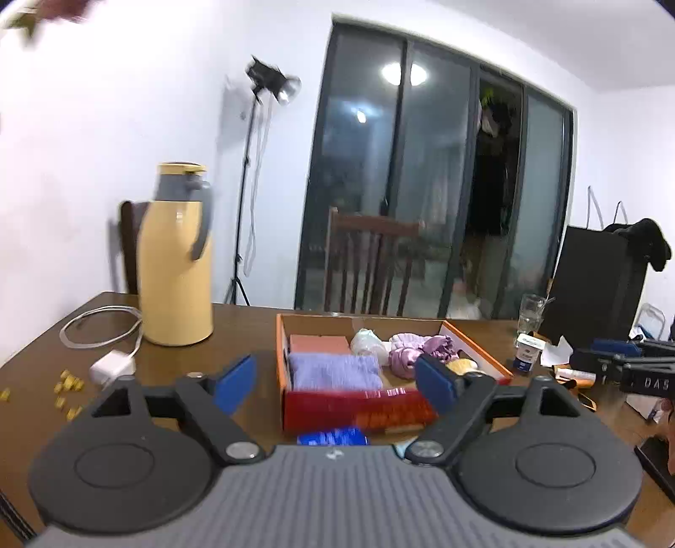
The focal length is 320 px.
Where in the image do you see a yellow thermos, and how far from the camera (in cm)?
(175, 257), 45.6 cm

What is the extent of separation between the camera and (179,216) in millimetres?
449

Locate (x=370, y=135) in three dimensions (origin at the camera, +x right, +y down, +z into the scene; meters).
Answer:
(0.236, -1.012, 2.005)

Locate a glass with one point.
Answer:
[530, 314]

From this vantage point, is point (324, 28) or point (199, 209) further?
point (324, 28)

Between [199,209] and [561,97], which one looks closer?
[199,209]

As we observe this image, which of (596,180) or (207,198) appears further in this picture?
(596,180)

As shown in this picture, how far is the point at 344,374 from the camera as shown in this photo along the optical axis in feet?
1.431

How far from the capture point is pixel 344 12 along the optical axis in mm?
1591

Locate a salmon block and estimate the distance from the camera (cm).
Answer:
(319, 344), 52.5 cm

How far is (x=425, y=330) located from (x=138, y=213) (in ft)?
2.594

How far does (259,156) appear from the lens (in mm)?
1808

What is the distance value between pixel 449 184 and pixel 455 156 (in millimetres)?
227

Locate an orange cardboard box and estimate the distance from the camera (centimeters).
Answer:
(282, 350), 41.6 centimeters

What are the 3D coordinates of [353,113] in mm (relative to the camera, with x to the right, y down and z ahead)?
(119, -1158, 1942)

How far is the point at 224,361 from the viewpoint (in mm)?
480

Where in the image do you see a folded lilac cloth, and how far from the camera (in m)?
[336,371], 0.436 m

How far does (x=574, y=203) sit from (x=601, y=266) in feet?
7.815

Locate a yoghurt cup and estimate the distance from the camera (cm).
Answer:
(527,352), 54.9 cm

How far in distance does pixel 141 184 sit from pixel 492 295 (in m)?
2.644

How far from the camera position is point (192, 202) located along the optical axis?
0.454 meters

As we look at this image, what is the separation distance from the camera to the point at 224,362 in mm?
480

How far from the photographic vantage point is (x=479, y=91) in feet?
6.424
